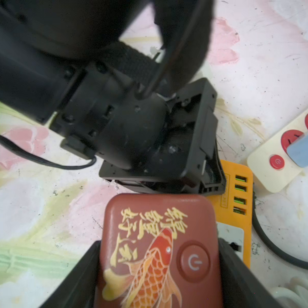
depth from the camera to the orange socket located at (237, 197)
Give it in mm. 175mm
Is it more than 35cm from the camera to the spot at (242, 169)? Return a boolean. false
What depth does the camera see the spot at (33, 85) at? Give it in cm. 7.1cm
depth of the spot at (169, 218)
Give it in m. 0.085m
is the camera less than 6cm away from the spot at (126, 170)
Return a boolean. false
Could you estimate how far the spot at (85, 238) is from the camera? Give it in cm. 18.4cm
